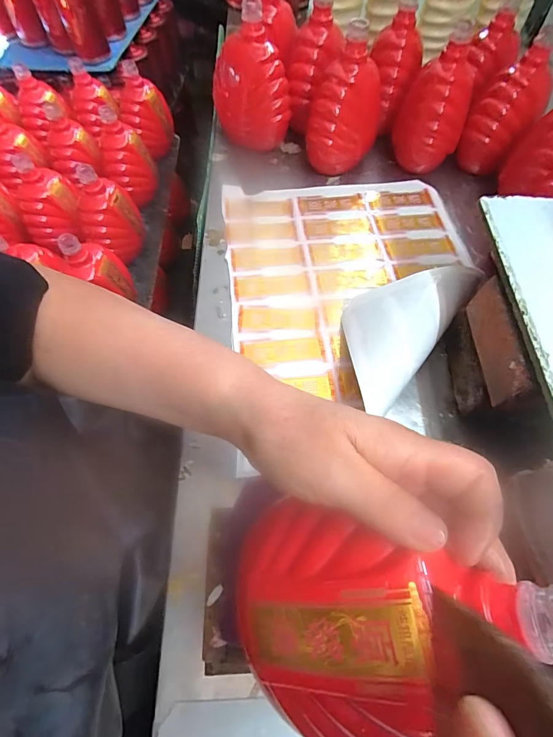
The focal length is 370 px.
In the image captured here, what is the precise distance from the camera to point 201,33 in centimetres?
149.7

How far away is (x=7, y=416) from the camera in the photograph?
225 mm

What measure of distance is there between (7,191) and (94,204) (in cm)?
22.2

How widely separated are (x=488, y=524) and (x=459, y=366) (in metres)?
0.27

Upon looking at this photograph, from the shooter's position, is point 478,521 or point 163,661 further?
point 163,661

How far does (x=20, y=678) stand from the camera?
0.16m

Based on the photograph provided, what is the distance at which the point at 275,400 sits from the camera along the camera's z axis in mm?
201

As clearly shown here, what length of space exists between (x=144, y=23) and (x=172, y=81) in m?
0.16

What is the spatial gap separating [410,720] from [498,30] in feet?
2.56

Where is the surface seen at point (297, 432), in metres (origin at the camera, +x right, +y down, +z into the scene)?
(0.010, 0.031, 0.181)

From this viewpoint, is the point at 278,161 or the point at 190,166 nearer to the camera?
the point at 278,161

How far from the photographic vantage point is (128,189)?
726 millimetres

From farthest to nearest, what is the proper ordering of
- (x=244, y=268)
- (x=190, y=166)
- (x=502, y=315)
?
1. (x=190, y=166)
2. (x=244, y=268)
3. (x=502, y=315)

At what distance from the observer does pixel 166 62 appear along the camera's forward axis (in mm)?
1178

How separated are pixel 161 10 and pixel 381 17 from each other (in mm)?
911

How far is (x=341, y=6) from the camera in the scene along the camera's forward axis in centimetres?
62.2

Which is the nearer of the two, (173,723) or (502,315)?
(173,723)

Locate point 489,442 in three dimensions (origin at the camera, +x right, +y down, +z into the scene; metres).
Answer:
(0.223, 0.078, 0.388)

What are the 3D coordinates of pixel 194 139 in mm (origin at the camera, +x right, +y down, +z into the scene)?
(-344, -962, 1548)

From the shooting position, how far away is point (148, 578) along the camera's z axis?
32.3cm

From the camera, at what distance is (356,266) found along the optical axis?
0.49 m

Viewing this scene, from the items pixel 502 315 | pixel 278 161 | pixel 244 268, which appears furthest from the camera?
pixel 278 161

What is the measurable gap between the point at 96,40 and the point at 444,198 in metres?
0.96
